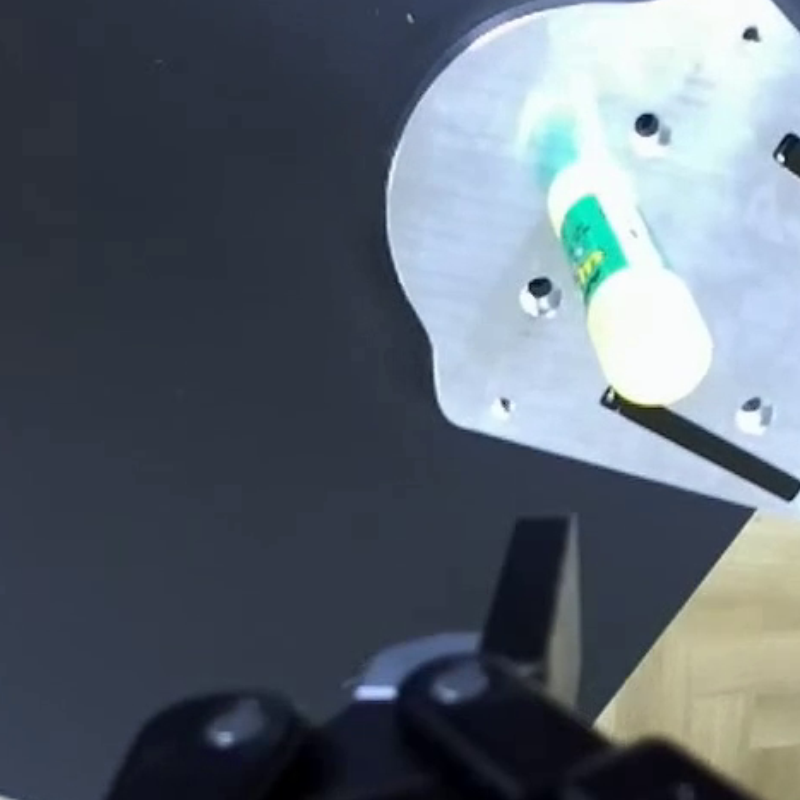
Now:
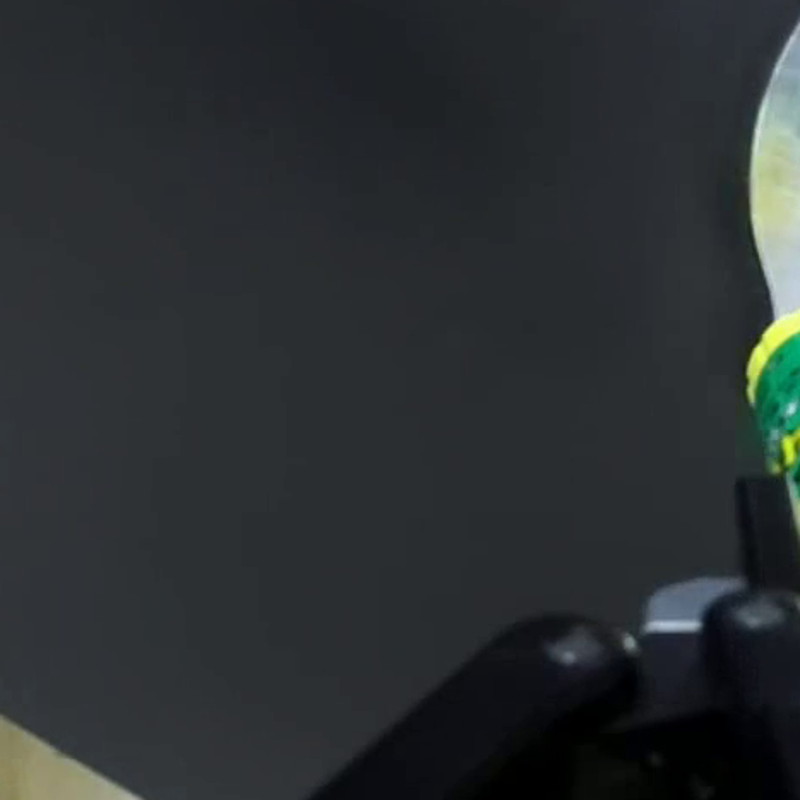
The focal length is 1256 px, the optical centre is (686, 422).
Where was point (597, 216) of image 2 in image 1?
[276, 286]
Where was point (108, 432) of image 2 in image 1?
out of view
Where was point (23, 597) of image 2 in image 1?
out of view
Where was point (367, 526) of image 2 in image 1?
[142, 548]
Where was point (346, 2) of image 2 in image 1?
[30, 158]
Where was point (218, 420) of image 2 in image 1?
out of view
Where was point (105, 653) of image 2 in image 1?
out of view
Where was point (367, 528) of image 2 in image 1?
[142, 549]
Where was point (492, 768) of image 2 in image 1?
on the gripper
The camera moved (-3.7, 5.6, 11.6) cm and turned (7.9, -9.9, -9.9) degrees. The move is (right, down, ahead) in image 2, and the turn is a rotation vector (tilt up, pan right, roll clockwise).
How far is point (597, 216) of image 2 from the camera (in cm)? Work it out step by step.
Match in image 1: (276, 286)
Lens distortion: small
With the camera's turn undone = (276, 286) rotated by (-7.9, 9.9, 9.9) degrees = (520, 414)
Shift in y = 414 - 216 = 198 px
Pixels from centre = 414 - 422 = -8 px
Depth = (focal length × move down - pixels from centre × move ahead) / shift = (1256 × 5.6 - (-8) × 11.6) / 198 = (7033.6 - (-92.8)) / 198 = 7126.4 / 198 = 36.0 cm
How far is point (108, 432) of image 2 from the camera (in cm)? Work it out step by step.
Match in image 1: out of view, so can't triangulate
Estimated depth ≈ 38.3 cm
